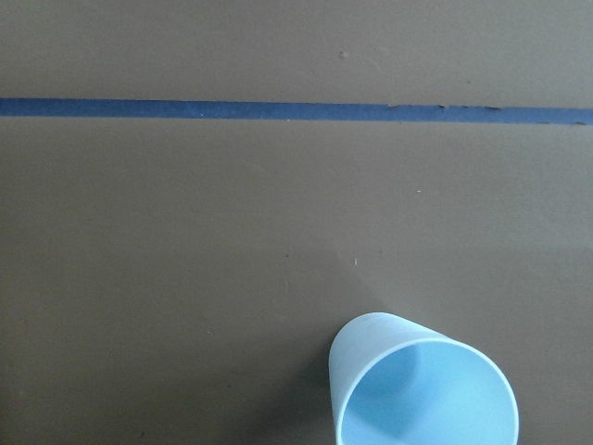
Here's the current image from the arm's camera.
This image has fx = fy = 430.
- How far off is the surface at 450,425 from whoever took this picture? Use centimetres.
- 22.7 centimetres.
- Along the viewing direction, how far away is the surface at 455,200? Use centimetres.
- 26.1 centimetres.
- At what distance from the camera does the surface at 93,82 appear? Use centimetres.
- 23.9 centimetres.
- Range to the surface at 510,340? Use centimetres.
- 26.8 centimetres.
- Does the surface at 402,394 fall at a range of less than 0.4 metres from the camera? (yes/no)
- Yes.
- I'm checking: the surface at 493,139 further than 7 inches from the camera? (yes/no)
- Yes.
